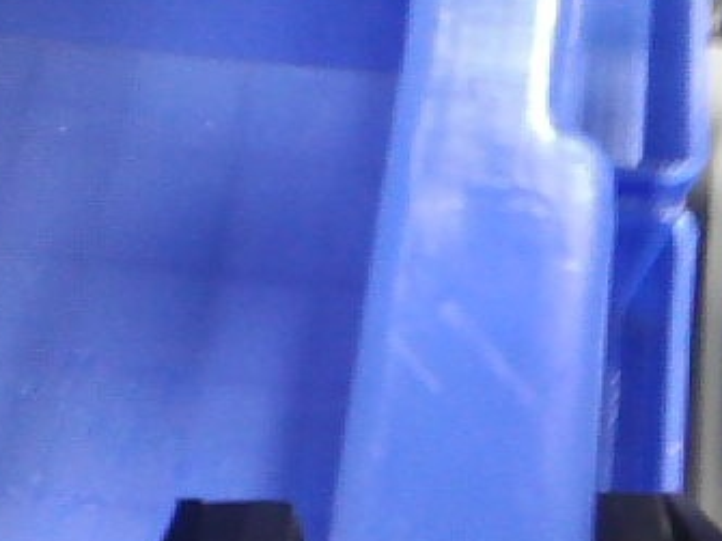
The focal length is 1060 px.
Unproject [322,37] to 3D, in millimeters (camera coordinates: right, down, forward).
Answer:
(-11, -64, 292)

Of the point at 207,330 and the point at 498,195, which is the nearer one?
the point at 498,195

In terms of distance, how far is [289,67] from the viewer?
12.13 inches

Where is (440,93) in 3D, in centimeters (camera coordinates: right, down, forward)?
(0.9, -2.0, 12.1)

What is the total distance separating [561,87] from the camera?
0.404ft

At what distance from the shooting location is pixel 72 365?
0.930ft

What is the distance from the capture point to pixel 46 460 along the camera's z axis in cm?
27.4

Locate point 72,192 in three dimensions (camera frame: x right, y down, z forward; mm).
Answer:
(-80, -21, 300)

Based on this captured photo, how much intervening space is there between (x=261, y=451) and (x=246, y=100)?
10.1 centimetres

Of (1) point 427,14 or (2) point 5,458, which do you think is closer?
(1) point 427,14

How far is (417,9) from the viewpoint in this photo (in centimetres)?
13.1

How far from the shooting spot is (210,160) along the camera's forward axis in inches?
11.80

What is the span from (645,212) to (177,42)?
2.322 feet

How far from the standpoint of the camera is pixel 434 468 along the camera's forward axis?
3.90 inches

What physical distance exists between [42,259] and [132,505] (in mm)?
74

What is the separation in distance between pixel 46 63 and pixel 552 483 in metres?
0.26

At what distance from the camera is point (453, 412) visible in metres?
0.10

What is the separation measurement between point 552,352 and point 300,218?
0.632 ft

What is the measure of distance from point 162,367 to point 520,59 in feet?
0.59

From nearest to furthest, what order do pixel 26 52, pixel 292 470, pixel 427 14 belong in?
pixel 427 14
pixel 292 470
pixel 26 52

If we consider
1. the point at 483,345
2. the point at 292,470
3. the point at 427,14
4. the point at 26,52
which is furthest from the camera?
the point at 26,52

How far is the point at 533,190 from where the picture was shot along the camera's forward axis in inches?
4.45

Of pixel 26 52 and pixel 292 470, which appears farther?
pixel 26 52
